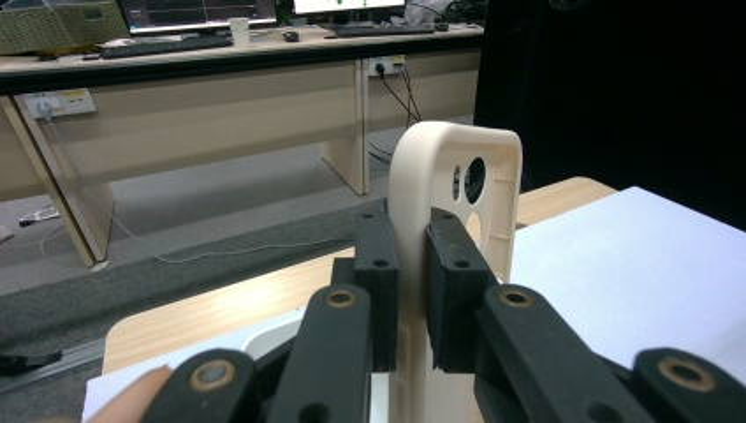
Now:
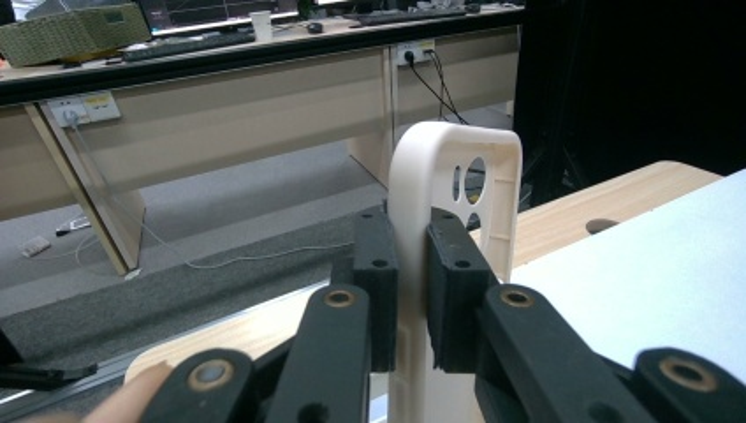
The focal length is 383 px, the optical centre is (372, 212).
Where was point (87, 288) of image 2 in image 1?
[52, 278]
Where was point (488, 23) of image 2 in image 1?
[449, 44]
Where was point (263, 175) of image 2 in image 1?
[235, 174]
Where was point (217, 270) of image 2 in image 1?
[186, 264]
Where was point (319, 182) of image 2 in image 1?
[291, 183]
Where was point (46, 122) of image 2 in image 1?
[19, 113]
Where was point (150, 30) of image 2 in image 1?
[128, 28]
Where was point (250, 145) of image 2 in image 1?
[224, 144]
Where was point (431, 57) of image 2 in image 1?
[400, 70]
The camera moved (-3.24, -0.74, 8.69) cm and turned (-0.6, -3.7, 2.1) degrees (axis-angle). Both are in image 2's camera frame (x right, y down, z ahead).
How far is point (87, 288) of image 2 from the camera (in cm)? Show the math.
In image 1: (52, 278)
Lens distortion: small
With the camera's turn undone = (52, 278) rotated by (0.6, 3.7, -2.1) degrees = (95, 281)
Shift in x = 95 - 87 = 8 px, too small to triangulate
Estimated depth ~ 145.3 cm
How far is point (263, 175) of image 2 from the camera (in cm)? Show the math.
In image 1: (235, 174)
Lens distortion: small
With the camera's turn undone = (235, 174) rotated by (0.6, 3.7, -2.1) degrees = (261, 175)
Shift in x = 261 - 263 = -2 px, too small to triangulate
Estimated depth ~ 216.1 cm
